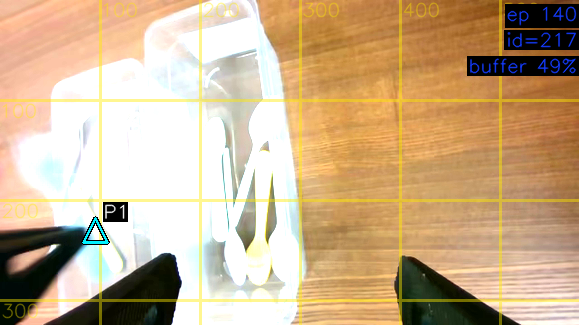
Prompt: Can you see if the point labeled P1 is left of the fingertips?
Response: Yes

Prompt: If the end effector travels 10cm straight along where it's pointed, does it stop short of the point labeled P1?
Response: Yes

